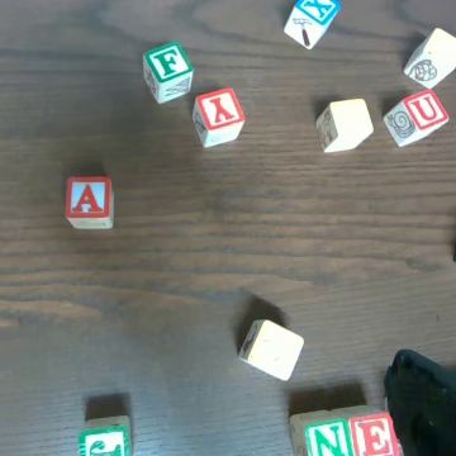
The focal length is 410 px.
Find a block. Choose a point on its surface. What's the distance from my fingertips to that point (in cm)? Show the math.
Where the fingertips would meet: at (181, 373), depth ≈ 9.5 cm
Block: at (437, 56), depth ≈ 34.1 cm
Ahead = object depth − fingertip depth = 34.1 − 9.5 = 24.6 cm
Right of the fingertips ≈ 21.2 cm
Down from the fingertips ≈ -17.8 cm
Distance = √(ahead² + right² + down²) = √(24.6² + 21.2² + (-17.8)²) = 37.0 cm
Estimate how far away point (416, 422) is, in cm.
8.0
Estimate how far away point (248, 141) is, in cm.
34.0
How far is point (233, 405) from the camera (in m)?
0.290
